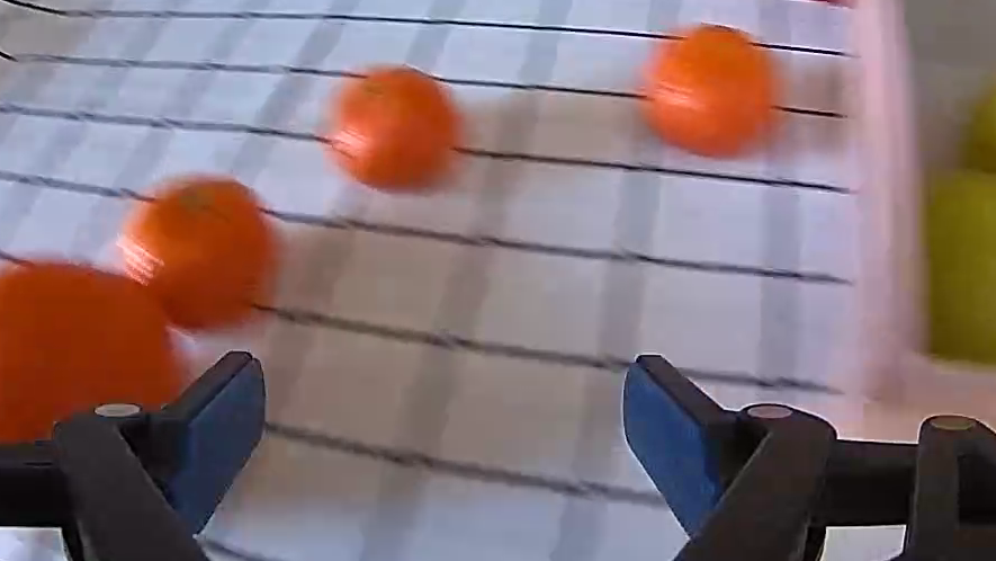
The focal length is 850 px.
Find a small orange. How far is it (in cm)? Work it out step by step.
Location: (202, 247)
Edge pixels: (151, 193), (261, 309)
Size in pixels = sqrt((261 - 151)^2 + (309 - 193)^2) = 160 px
True size ≈ 4.8 cm
Distance = focal length * true size / size in pixels = 850 * 4.8 / 160 = 25.5 cm
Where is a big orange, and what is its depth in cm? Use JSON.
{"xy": [38, 348], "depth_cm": 18.8}
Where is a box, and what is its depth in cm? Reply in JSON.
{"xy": [888, 202], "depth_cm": 17.9}
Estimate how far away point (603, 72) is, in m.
0.319
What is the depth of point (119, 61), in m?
0.374
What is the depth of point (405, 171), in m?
0.276
